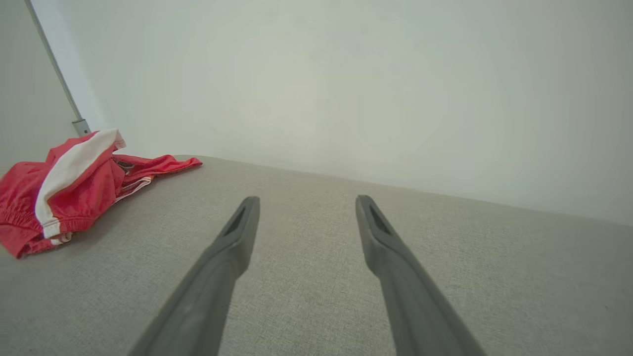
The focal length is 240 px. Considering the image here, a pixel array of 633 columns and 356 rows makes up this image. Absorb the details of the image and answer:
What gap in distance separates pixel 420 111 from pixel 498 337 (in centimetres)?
39.5

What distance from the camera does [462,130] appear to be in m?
0.46

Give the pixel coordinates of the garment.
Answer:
(65,187)

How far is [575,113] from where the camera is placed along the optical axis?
0.38 m

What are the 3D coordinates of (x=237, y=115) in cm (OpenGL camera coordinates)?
(-21.4, 16.7, -66.1)

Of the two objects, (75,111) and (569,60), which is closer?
(569,60)

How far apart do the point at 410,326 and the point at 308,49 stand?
1.806 feet

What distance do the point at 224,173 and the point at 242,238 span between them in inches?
16.67

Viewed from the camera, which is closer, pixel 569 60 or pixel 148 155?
pixel 569 60

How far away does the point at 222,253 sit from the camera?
7.5 centimetres

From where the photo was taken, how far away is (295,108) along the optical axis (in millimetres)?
584

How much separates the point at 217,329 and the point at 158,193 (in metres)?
0.42

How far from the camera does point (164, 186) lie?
1.432 ft

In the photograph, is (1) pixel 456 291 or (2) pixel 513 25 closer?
(1) pixel 456 291

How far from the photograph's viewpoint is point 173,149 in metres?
0.82

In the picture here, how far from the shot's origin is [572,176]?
1.376 feet

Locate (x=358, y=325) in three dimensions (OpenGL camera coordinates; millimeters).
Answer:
(37, -127, -206)

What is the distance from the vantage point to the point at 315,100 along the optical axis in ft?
1.83
